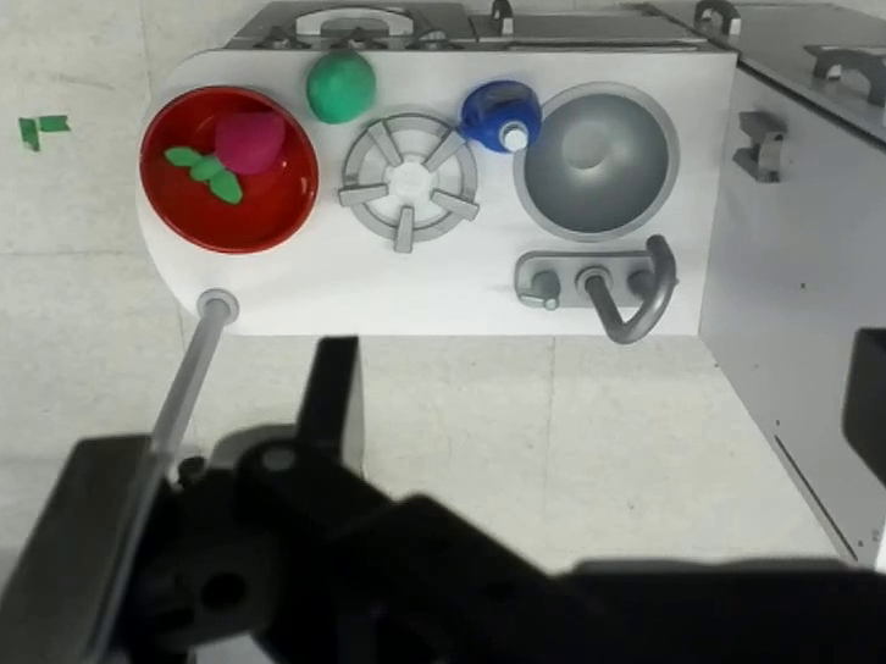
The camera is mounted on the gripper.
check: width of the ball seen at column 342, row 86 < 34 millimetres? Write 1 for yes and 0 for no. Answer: 0
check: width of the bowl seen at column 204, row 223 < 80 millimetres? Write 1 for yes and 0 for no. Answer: 0
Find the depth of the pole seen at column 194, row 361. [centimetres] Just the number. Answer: 83.7
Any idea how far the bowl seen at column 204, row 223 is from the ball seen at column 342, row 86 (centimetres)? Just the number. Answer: 18.5
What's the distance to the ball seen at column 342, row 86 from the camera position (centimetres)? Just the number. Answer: 79.3
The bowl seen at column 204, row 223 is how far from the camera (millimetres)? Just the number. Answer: 838
